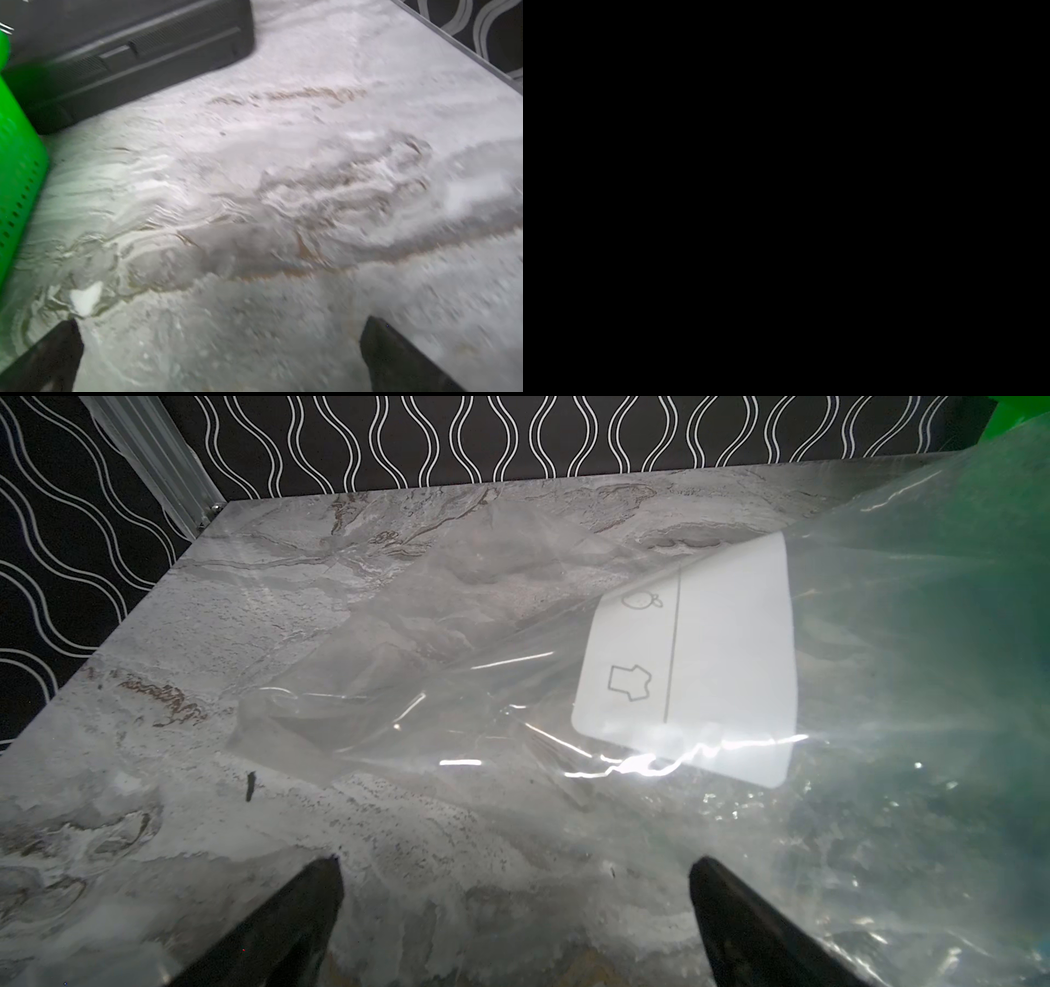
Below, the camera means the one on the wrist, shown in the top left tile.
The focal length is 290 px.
alignment move for the black case located at (x=135, y=35)? Answer in a sentence.
Slide 2.9 inches left and 3.0 inches up.
Give the along-axis distance from the fingertip plane to the black case located at (x=135, y=35). Tell me briefly.
About 7.6 inches along the axis.
